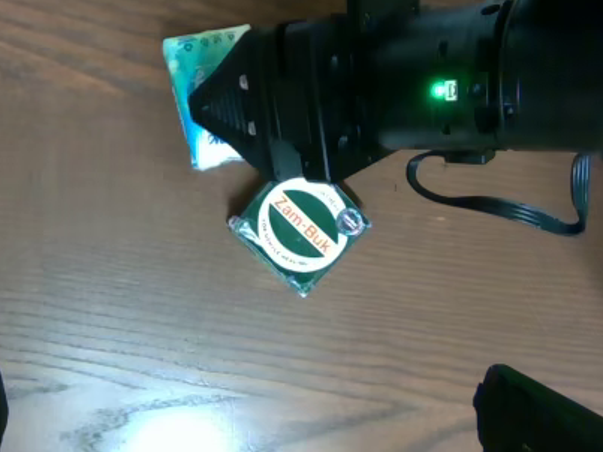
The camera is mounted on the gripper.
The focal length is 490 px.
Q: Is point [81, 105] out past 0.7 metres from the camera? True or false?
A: False.
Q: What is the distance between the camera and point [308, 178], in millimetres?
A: 211 millimetres.
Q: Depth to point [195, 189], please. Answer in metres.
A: 0.300 metres.
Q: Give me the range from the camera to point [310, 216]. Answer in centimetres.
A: 29.4 centimetres.
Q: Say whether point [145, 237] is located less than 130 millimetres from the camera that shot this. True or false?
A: False.
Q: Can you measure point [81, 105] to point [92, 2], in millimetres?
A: 64 millimetres.
